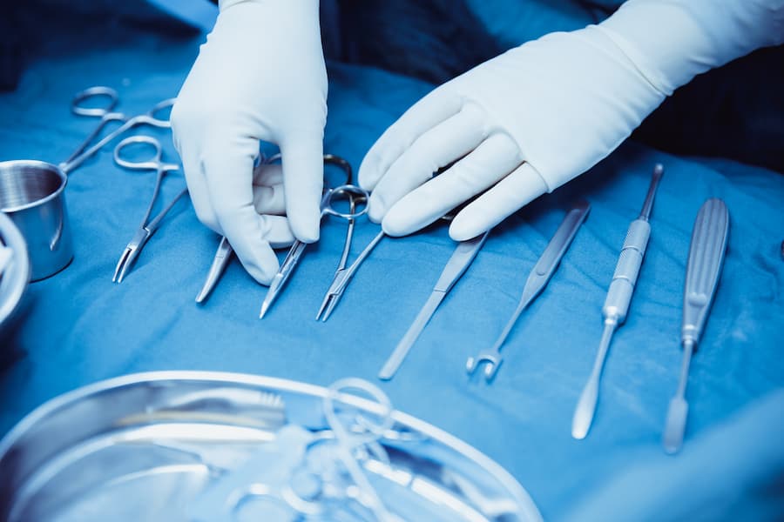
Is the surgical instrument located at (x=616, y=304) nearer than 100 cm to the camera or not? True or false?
True
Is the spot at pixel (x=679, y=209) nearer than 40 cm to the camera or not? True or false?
False
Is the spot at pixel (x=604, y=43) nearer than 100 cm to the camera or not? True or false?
True
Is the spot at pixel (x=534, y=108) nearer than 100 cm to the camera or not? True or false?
True
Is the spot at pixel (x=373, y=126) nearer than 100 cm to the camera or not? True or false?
True
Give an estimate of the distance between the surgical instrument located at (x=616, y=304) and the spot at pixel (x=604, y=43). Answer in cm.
Roughly 18.8 cm
